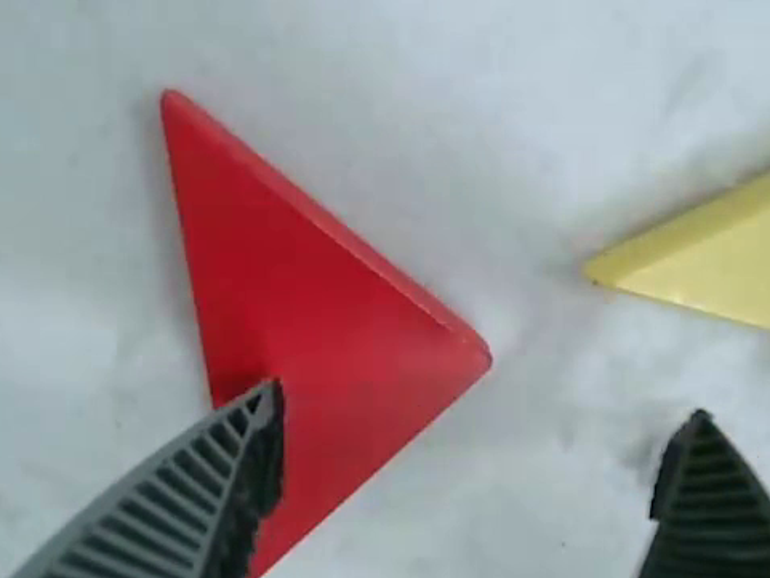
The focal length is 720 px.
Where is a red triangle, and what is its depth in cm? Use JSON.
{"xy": [301, 306], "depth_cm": 11.8}
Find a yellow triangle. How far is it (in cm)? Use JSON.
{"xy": [746, 258], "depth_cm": 11.5}
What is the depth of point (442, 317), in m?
0.120
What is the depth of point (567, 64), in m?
0.109
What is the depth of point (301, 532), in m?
0.141
